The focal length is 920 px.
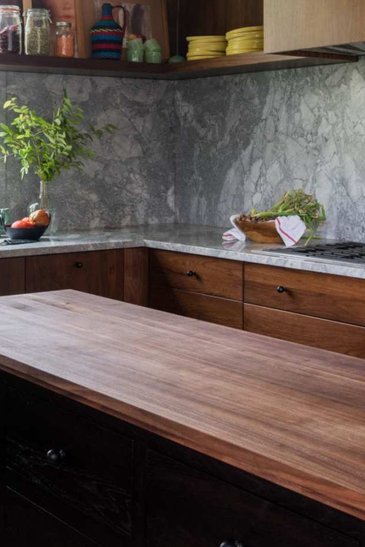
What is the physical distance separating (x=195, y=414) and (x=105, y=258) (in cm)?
275

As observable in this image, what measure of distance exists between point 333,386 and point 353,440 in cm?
33

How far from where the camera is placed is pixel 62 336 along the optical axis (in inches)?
82.2

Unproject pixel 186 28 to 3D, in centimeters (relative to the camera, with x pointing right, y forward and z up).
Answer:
(2, 497, 133)

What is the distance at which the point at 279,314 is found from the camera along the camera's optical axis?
3.62 metres

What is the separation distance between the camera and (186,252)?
4043mm

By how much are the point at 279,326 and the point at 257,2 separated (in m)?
1.78

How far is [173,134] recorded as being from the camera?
511 centimetres

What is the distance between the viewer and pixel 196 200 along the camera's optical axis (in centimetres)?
499

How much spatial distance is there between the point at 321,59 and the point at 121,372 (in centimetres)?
249

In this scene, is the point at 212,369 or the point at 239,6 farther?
the point at 239,6

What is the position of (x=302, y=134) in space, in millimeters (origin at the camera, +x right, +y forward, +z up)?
(567, 4318, 660)

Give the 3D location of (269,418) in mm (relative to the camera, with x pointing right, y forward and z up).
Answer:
(137, 1447, -227)

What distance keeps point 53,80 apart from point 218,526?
11.6ft

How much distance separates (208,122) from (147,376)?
130 inches

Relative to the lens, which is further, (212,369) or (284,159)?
(284,159)

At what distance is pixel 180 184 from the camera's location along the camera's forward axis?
5103mm

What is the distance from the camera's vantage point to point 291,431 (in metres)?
1.38

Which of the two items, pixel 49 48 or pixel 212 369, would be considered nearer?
pixel 212 369

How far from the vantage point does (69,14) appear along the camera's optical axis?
178 inches

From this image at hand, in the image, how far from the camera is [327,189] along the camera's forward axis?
420cm
